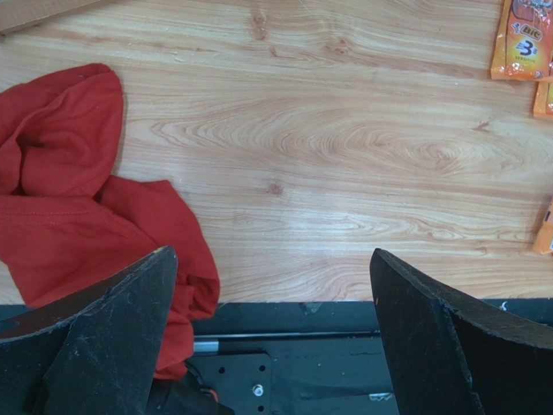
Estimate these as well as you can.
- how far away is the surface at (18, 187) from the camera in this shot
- 29.3 cm
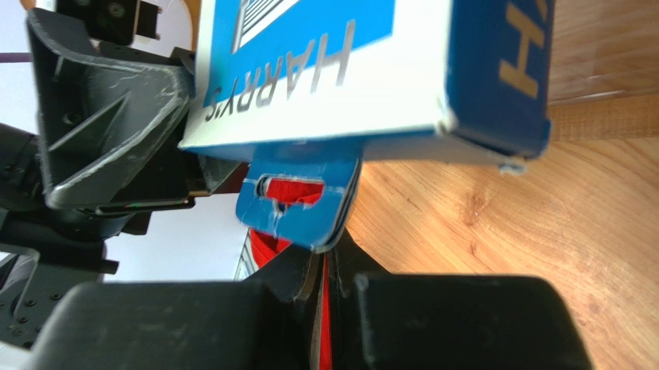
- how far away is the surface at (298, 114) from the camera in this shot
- 7.8 cm
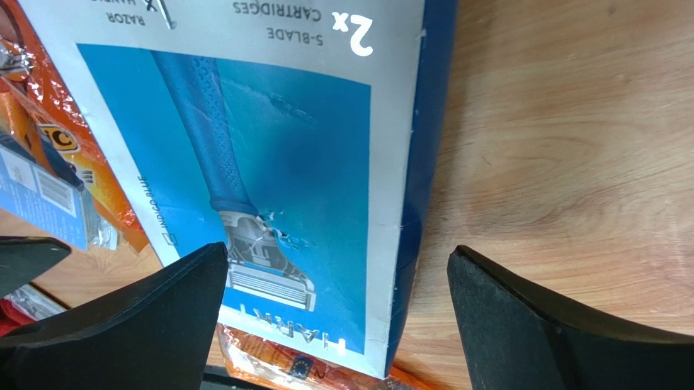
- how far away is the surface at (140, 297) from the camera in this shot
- 9.0 cm
